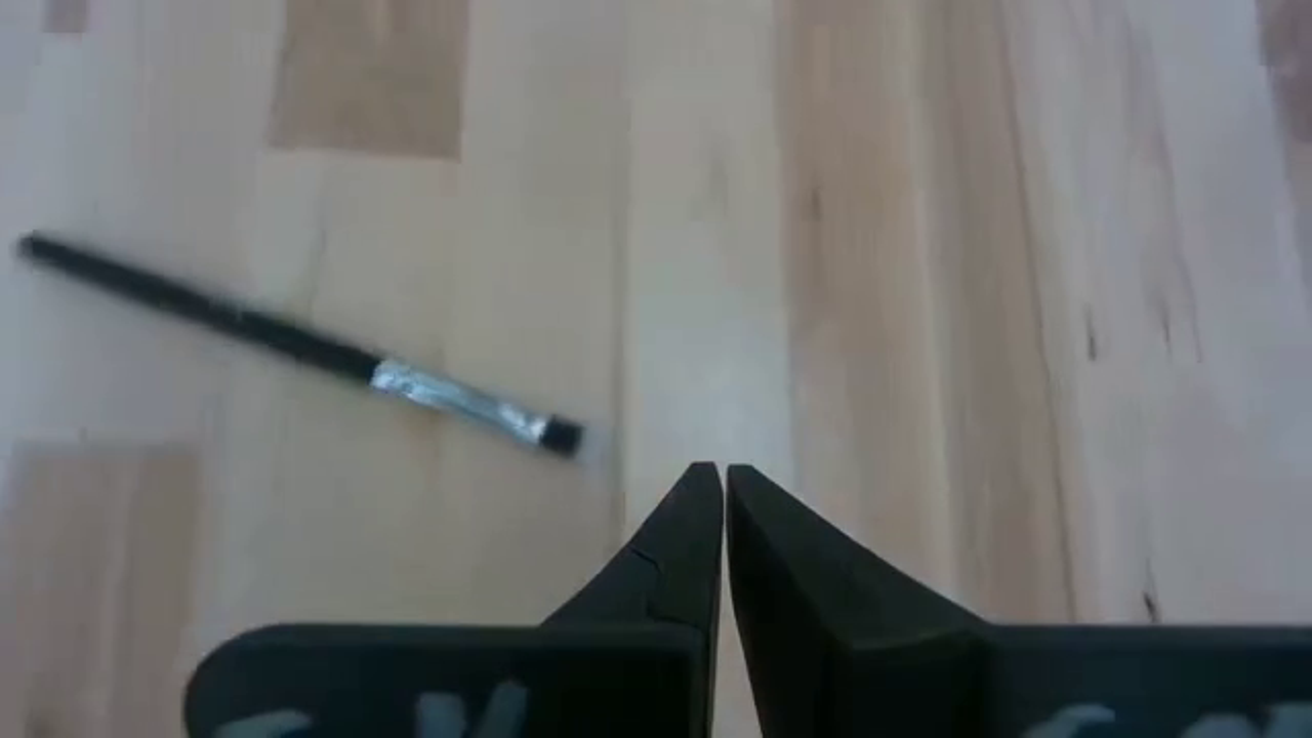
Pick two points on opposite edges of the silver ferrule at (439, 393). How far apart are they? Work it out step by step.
Actual span ≈ 4.2 cm
Edges: (376, 371), (544, 431)
Apparent span = √((544 − 376)² + (431 − 371)²) = 178 px
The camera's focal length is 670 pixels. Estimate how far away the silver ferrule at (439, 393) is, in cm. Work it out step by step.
Distance from the camera = focal length × actual span / apparent span = 670 × 4.2 / 178 = 15.8 cm
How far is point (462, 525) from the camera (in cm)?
15.4
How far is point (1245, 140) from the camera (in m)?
0.216
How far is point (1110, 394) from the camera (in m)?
0.190
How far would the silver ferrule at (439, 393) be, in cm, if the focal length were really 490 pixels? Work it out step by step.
Distance from the camera = focal length × actual span / apparent span = 490 × 4.2 / 178 = 11.6 cm
